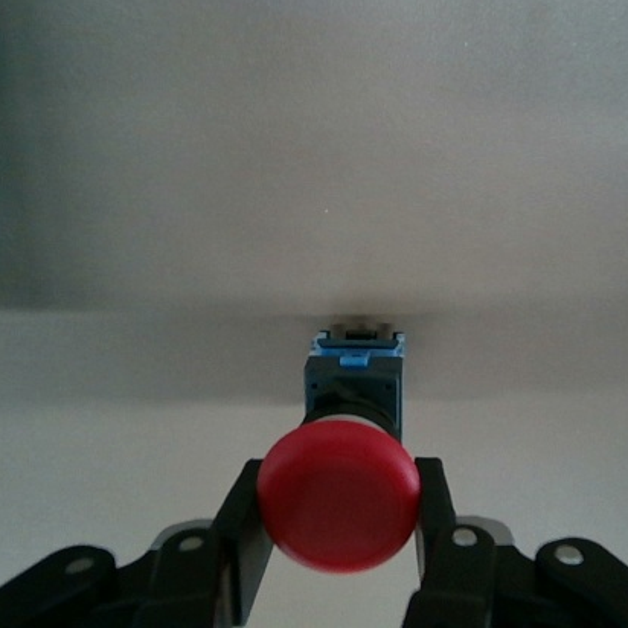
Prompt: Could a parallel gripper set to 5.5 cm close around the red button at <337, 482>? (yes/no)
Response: Yes.

